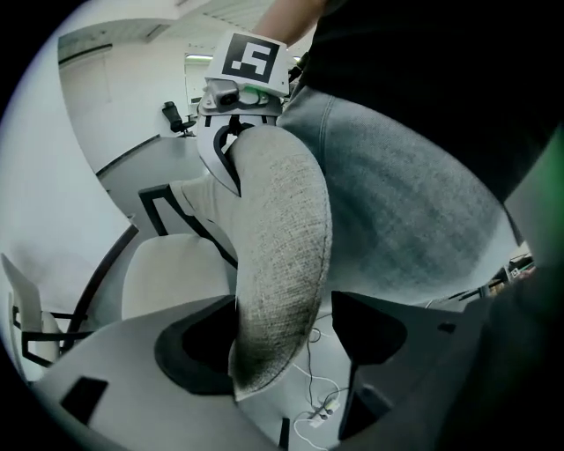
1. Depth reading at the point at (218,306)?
About 5.4 cm.
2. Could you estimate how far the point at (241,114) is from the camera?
I'd say 11.8 cm.
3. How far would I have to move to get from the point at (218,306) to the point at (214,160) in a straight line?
It comes to 13.9 cm.
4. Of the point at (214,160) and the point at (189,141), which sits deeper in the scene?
The point at (189,141) is further.
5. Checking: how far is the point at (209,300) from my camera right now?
It's 5.8 cm away.
